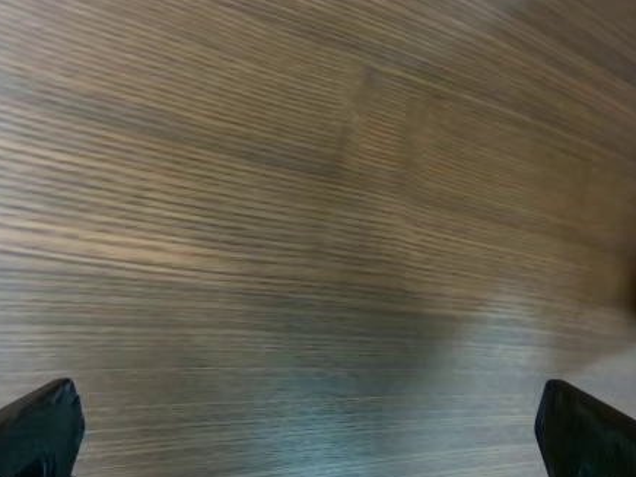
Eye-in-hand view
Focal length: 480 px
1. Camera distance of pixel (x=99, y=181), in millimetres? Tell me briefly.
From where the picture was taken, pixel (x=99, y=181) is about 158 mm away.
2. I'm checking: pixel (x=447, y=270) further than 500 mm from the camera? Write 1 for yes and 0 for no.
0
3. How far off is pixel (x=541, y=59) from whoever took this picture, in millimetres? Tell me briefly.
Pixel (x=541, y=59) sits 245 mm from the camera.
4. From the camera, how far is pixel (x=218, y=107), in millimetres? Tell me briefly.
The distance between the lens and pixel (x=218, y=107) is 172 mm.
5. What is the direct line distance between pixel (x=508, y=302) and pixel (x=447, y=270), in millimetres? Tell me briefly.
The distance separating pixel (x=508, y=302) and pixel (x=447, y=270) is roughly 53 mm.
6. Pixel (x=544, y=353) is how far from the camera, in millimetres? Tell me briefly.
Pixel (x=544, y=353) lies at roughly 291 mm from the camera.
